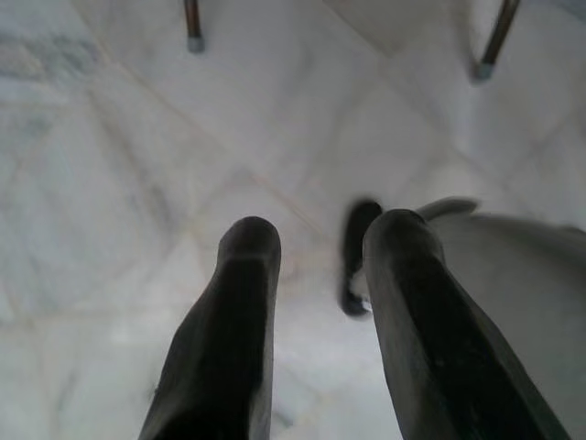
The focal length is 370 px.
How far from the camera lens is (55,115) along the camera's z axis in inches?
24.74

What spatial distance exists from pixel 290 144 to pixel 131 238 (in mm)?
313

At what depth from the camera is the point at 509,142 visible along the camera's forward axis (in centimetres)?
57.3

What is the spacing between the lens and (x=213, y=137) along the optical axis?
0.609m

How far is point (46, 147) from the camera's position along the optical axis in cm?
63.5

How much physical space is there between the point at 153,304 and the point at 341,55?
1.687 ft

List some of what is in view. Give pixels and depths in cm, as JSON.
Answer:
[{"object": "pale tiled floor", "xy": [110, 183], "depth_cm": 63.2}]

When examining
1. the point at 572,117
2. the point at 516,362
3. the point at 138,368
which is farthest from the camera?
the point at 138,368

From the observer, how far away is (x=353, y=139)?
1.939 feet

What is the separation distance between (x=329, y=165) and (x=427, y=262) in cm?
53.1

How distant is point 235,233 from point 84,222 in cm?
65.2

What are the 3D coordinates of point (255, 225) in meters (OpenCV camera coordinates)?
(-0.010, 0.002, 0.095)

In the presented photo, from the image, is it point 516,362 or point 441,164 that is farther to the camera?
point 441,164

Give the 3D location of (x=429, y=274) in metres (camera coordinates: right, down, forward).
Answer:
(0.025, 0.011, 0.072)

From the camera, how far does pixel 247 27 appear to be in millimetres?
589

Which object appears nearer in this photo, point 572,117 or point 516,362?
point 516,362

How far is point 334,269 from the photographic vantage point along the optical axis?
612 mm

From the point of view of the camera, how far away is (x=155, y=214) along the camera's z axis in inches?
24.87
